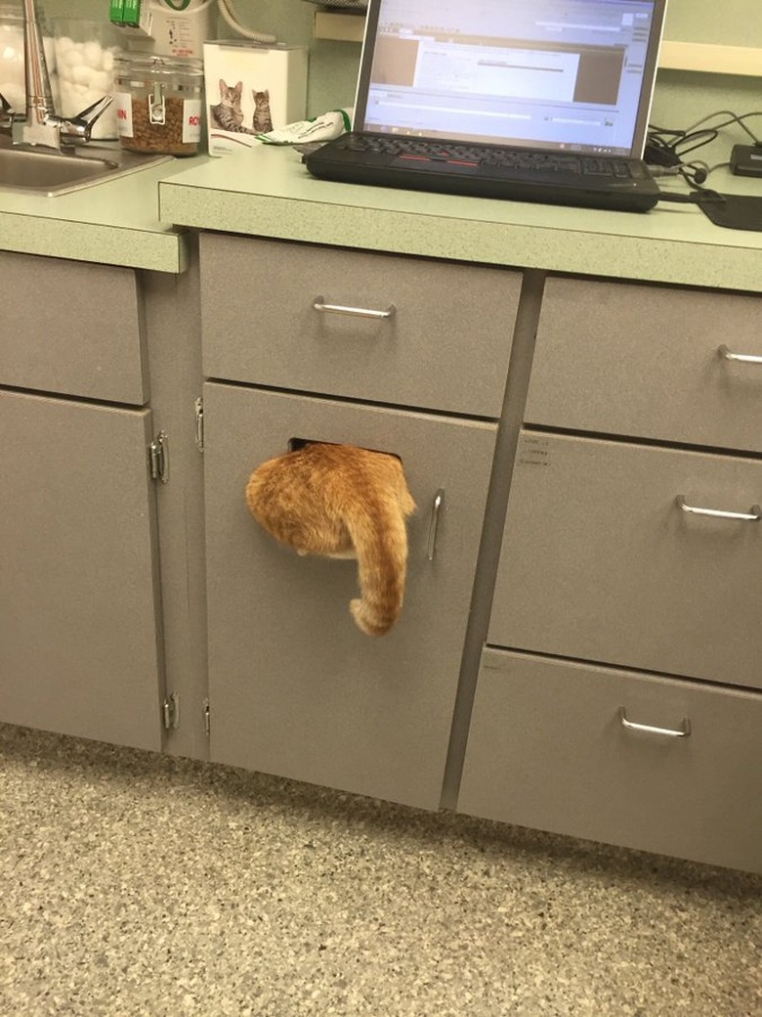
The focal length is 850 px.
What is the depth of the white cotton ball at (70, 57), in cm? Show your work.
Opposite edges: (68, 39), (68, 75)
Actual size ≈ 5.9 cm
Apparent size = 75 - 39 = 36 px
Distance from the camera = focal length × actual size / apparent size = 850 × 5.9 / 36 = 139.3 cm
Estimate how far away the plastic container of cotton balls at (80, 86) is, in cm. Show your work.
Opposite edges: (93, 20), (94, 139)
Actual size ≈ 19.6 cm
Apparent size = √((94 - 93)² + (139 - 20)²) = 119 px
Distance from the camera = focal length × actual size / apparent size = 850 × 19.6 / 119 = 140.0 cm
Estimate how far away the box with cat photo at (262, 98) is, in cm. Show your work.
Opposite edges: (218, 41), (218, 156)
Actual size ≈ 17.6 cm
Apparent size = 156 - 41 = 115 px
Distance from the camera = focal length × actual size / apparent size = 850 × 17.6 / 115 = 130.1 cm
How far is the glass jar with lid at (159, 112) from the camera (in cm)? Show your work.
Opposite edges: (158, 56), (158, 154)
Actual size ≈ 15.4 cm
Apparent size = 154 - 56 = 98 px
Distance from the camera = focal length × actual size / apparent size = 850 × 15.4 / 98 = 133.6 cm
